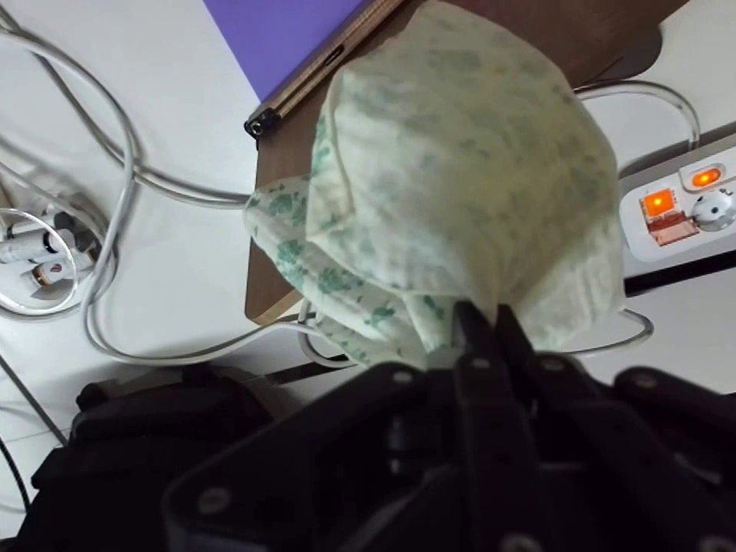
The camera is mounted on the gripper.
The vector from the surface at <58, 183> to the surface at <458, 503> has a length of 66cm.
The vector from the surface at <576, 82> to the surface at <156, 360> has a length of 61cm.
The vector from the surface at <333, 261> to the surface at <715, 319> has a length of 55cm.
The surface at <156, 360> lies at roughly 71cm from the camera.
